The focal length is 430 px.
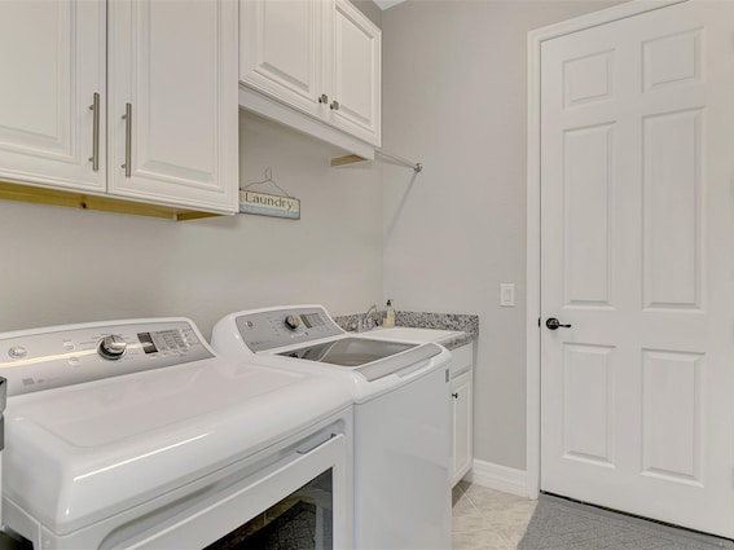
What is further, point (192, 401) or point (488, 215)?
point (488, 215)

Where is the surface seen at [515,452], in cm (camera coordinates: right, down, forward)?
(81, 97, 238)

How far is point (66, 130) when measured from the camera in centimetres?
96

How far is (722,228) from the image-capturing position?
192 centimetres

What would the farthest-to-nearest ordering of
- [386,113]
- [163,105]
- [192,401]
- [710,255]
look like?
[386,113] > [710,255] > [163,105] > [192,401]

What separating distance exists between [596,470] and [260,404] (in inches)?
79.5

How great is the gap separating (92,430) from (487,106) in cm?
241

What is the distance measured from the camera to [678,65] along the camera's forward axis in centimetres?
201

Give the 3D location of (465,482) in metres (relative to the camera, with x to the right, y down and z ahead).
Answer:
(0.56, 1.19, 2.48)

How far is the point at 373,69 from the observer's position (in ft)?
6.60

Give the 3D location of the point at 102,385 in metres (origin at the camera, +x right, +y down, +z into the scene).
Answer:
(-0.62, 0.26, 1.01)

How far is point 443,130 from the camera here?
2.60 metres

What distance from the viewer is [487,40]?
246cm

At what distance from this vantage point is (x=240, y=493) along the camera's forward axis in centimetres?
79

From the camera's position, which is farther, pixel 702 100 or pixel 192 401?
pixel 702 100

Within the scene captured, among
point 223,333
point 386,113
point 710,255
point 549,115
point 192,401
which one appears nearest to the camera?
point 192,401

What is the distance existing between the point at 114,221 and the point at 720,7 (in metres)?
2.62

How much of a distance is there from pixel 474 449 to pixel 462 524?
489 mm

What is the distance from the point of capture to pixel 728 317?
6.28 ft

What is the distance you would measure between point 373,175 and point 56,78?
1.94 meters

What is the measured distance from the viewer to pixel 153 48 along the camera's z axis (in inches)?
44.2

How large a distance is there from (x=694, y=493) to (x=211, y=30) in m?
2.69

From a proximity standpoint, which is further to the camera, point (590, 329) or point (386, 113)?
point (386, 113)
